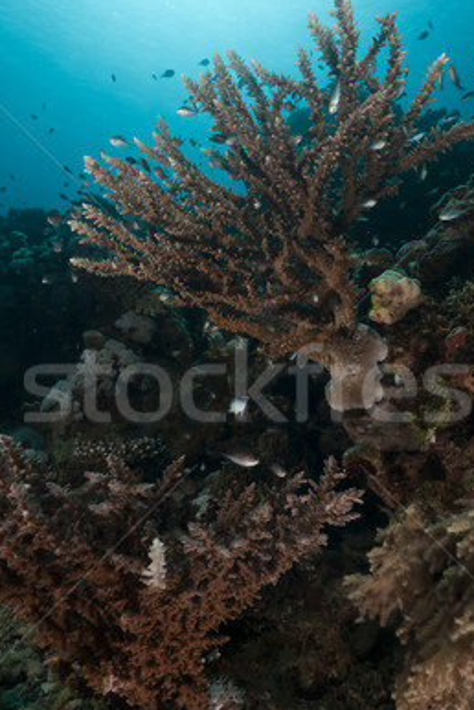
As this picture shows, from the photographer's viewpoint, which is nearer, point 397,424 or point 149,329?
point 397,424

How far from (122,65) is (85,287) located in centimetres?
6366

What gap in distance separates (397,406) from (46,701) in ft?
12.3

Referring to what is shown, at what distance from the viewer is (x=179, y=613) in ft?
8.39

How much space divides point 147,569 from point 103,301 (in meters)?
6.31

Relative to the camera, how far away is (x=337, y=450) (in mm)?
5155

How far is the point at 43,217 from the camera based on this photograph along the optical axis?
1754 cm

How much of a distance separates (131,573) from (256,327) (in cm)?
240

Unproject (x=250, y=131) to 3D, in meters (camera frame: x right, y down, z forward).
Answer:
(0.16, -2.22, 4.52)

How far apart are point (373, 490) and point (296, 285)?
83.2 inches

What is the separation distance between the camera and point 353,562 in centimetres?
396

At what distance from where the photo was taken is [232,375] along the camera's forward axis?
20.2 feet

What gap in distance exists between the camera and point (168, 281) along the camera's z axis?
13.8 feet

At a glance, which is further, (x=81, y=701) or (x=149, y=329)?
(x=149, y=329)

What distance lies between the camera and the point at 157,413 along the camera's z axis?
605 cm

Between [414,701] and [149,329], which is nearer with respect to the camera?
[414,701]

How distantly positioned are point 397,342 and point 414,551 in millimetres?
2073

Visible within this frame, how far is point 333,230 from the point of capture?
4468 millimetres

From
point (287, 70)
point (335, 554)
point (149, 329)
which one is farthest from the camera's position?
point (287, 70)

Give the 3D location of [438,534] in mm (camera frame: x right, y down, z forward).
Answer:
(1319, 1180, 2666)

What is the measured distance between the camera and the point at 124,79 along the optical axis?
218ft

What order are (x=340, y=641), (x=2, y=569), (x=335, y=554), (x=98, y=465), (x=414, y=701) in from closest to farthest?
(x=414, y=701), (x=2, y=569), (x=340, y=641), (x=335, y=554), (x=98, y=465)

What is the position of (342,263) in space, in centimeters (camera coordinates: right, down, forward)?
(94, -80, 383)
